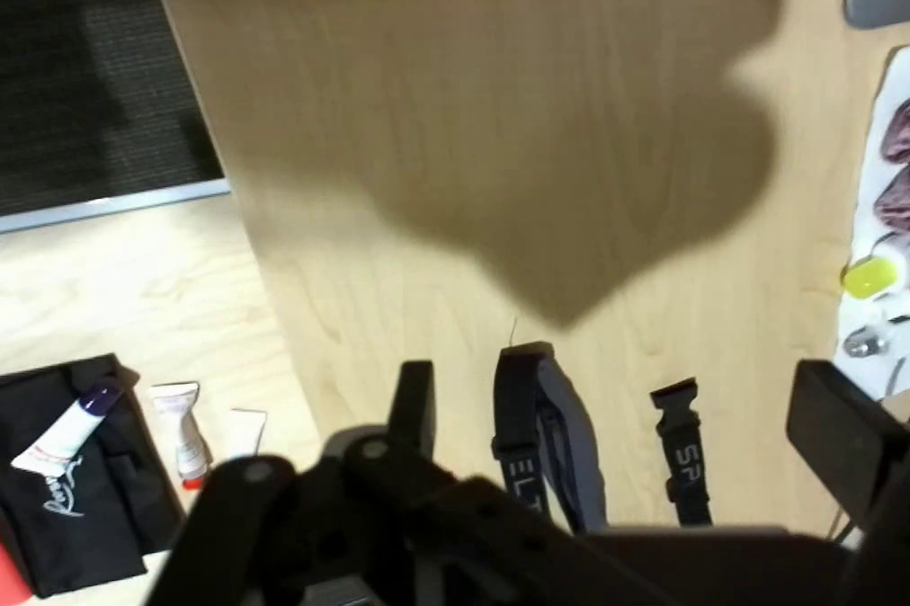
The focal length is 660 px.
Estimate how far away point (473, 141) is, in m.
0.352
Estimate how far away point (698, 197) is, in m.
0.408
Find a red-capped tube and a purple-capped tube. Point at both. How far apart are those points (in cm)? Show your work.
Red-capped tube: at (182, 433), depth ~ 44.5 cm
Purple-capped tube: at (68, 433), depth ~ 41.1 cm
Offset in the image plane ~ 5.5 cm
Depth offset = 44.5 - 41.1 = 3.4 cm
Distance = sqrt(offset in the image plane**2 + depth offset**2) = sqrt(5.5**2 + 3.4**2) = 6.5 cm
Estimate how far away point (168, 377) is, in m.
0.437
